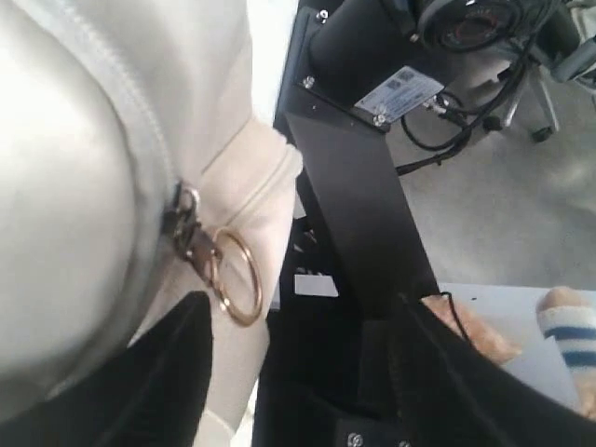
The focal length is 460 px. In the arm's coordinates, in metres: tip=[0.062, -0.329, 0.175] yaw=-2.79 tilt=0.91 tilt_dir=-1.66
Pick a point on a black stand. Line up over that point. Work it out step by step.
Black stand: at (358, 196)
Where the gripper would land: (228, 348)
Gap right in the image: about 0.153 m
Gap up in the image: about 0.146 m
Image right, in the arm's axes = (cos(yaw), sin(yaw)) = (cos(-2.79), sin(-2.79)) = (-0.939, -0.344)
Image up, in the arm's axes = (-sin(yaw), cos(yaw)) = (0.344, -0.939)
Move = gap right * image right + gap up * image up = 0.153 * (-0.939, -0.344) + 0.146 * (0.344, -0.939) = (-0.093, -0.190) m
Target = tip + move = (0.062, -0.329) + (-0.093, -0.190) = (-0.031, -0.519) m
Distance to move = sqrt((-0.093)^2 + (-0.190)^2) = 0.212 m
Already lined up (within 0.02 m)? 0.212 >= 0.02, so no
